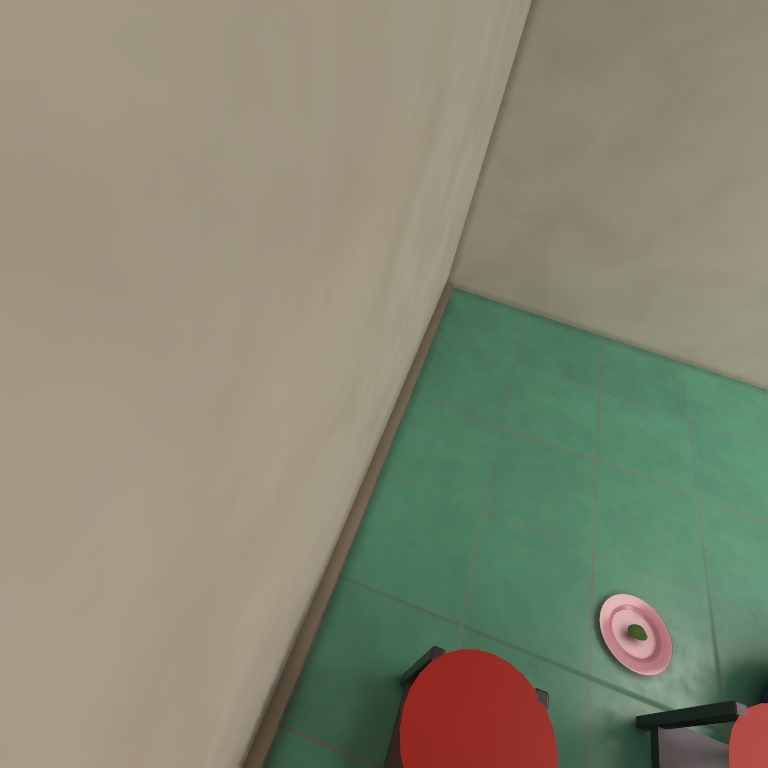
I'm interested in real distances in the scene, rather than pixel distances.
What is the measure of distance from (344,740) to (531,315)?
2.216m

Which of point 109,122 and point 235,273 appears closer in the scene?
point 109,122

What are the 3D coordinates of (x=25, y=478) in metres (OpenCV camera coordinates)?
(-0.149, 0.039, 0.195)

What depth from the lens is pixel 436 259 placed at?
1653 millimetres

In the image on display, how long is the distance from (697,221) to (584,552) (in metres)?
1.562

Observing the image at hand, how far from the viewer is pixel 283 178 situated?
1.068 ft

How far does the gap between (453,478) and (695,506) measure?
3.557 ft

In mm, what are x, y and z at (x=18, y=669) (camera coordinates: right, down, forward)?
(-181, 142, 233)

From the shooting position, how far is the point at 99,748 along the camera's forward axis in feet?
1.164

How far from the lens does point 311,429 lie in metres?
0.675

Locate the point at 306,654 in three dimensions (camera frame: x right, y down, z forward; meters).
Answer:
(-0.236, 0.823, 1.428)

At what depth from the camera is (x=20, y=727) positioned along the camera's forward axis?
25.1 centimetres

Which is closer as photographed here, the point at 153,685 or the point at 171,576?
the point at 171,576

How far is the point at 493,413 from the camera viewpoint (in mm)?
2229

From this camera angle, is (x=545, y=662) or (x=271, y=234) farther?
(x=545, y=662)

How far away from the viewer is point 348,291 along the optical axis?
60.8cm

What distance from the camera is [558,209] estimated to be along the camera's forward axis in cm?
228.8

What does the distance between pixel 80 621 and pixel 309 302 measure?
1.029 ft

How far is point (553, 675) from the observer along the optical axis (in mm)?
1553

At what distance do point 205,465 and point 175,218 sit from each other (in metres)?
0.200

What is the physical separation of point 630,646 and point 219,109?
6.547ft

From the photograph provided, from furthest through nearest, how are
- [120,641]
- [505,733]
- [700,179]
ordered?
[700,179] → [505,733] → [120,641]

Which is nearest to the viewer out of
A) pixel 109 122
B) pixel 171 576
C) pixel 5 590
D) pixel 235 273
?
pixel 109 122
